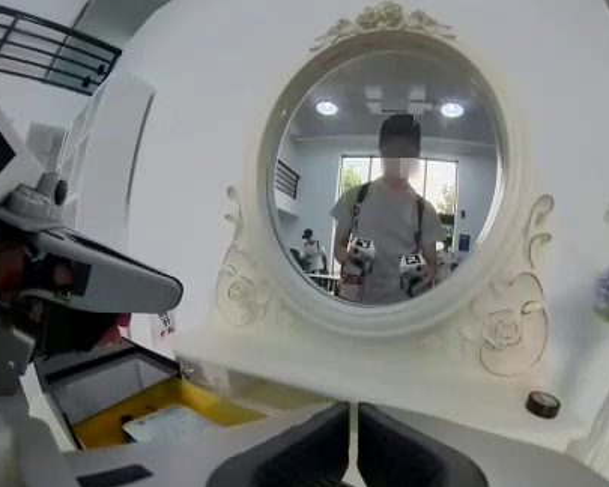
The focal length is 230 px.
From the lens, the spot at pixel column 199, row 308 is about 556 mm away.
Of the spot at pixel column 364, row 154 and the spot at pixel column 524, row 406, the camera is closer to the spot at pixel column 524, row 406.
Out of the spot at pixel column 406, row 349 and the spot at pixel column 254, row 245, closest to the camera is the spot at pixel column 406, row 349.
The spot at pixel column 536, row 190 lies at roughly 242 mm from the camera.
